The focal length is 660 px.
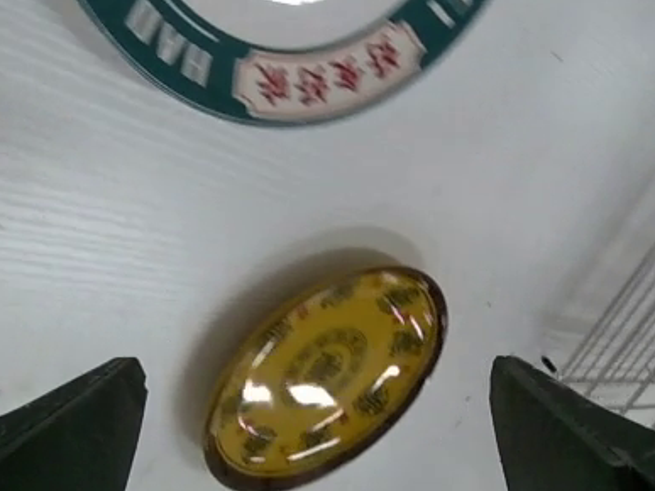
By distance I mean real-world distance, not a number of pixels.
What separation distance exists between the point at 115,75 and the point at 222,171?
55 millimetres

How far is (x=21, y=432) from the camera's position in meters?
0.097

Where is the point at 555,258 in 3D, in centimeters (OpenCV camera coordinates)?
(15.2, 0.9, 43.9)

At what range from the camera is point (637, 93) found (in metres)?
0.387

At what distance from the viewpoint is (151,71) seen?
197 mm

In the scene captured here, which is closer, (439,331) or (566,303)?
(439,331)

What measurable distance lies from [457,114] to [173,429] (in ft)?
0.652

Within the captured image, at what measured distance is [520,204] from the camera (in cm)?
37.8

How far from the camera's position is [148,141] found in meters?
0.227

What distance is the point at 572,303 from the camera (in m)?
0.494

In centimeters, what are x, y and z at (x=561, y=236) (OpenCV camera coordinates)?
(15.1, -0.6, 42.6)

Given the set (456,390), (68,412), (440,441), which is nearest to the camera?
(68,412)

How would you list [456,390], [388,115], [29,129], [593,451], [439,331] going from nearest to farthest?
[593,451] < [29,129] < [388,115] < [439,331] < [456,390]

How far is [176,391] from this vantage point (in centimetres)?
29.9

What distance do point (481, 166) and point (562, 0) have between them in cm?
8.3

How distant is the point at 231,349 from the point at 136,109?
0.418 feet

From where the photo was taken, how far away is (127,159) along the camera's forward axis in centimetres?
22.6

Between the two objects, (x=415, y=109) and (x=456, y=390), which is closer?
(x=415, y=109)

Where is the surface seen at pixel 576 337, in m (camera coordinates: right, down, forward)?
(0.204, 0.076, 0.533)

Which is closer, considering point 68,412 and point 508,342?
point 68,412

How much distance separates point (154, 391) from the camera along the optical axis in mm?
291

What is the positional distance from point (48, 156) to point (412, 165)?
0.160m

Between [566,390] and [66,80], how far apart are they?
166 millimetres
